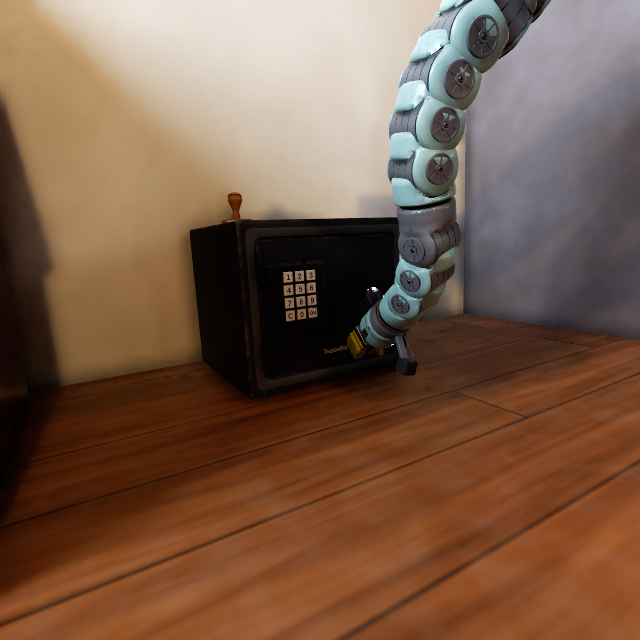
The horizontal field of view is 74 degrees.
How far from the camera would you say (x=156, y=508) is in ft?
1.418

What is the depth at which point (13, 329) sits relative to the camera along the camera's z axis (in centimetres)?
74.6

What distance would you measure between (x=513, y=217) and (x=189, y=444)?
3.519 ft

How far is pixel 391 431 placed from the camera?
57.8cm

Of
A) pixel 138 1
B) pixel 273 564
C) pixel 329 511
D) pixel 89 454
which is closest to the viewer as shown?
pixel 273 564

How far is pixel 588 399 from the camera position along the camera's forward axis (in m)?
0.652

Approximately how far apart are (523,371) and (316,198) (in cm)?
63.3

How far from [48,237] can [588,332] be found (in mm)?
1240

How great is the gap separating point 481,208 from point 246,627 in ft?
4.168

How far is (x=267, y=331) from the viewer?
0.719m

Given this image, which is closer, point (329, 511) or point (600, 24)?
point (329, 511)

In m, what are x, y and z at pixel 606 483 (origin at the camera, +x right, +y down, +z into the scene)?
(0.296, 0.169, 0.436)

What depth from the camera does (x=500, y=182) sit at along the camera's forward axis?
4.033 ft

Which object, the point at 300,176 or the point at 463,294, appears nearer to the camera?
the point at 300,176

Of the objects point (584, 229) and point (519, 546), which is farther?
point (584, 229)

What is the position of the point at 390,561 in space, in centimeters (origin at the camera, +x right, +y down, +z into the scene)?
(5.8, 19.7, 34.6)

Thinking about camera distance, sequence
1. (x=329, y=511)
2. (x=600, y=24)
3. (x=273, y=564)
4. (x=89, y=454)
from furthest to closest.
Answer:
(x=600, y=24) → (x=89, y=454) → (x=329, y=511) → (x=273, y=564)

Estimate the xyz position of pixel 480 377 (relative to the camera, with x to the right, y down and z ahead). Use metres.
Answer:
(0.295, 0.106, 0.777)

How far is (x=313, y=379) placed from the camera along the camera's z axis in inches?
30.56

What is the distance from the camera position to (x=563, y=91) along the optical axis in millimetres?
1046

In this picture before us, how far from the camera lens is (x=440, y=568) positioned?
0.336 m

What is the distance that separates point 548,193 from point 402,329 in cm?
72.5

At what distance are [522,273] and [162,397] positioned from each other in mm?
1008
